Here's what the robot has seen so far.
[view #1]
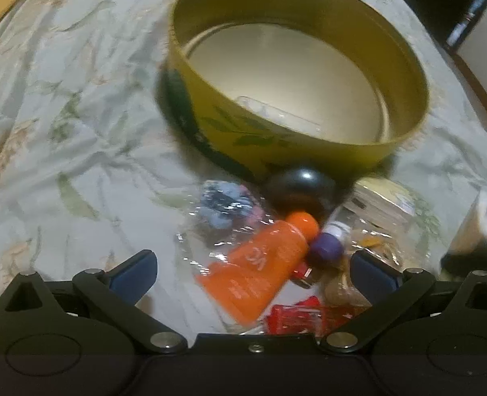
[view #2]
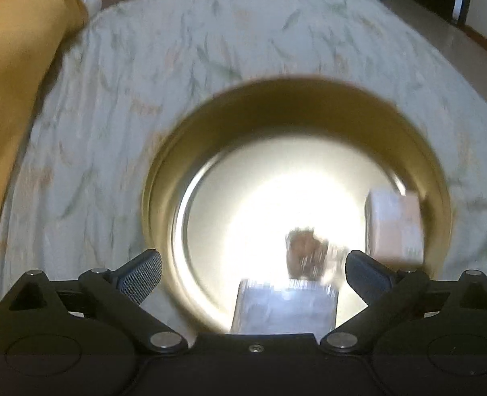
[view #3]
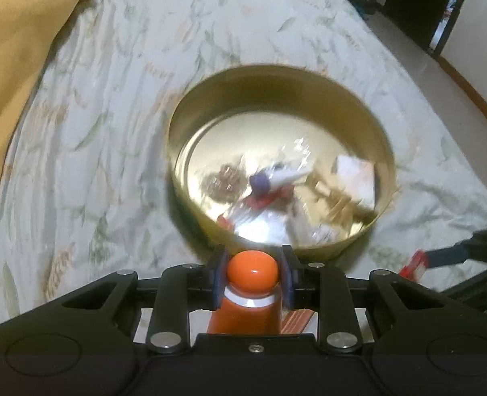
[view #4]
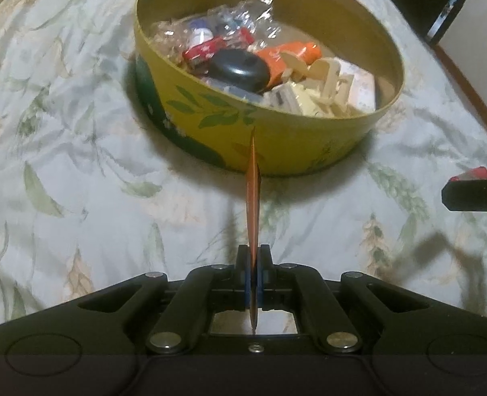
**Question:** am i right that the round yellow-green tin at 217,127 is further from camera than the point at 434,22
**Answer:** No

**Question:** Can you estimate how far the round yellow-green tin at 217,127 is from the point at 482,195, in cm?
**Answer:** 18.4

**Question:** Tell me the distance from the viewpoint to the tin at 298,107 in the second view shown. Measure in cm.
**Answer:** 34.5

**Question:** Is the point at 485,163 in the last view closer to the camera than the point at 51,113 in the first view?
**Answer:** No

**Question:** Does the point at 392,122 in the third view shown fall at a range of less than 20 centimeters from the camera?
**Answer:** No

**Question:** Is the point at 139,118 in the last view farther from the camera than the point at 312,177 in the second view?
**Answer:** No

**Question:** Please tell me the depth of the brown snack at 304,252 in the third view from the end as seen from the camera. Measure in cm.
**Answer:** 27.3

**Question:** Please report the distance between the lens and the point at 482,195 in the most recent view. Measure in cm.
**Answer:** 13.3

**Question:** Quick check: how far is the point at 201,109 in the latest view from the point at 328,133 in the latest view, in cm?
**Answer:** 9.4

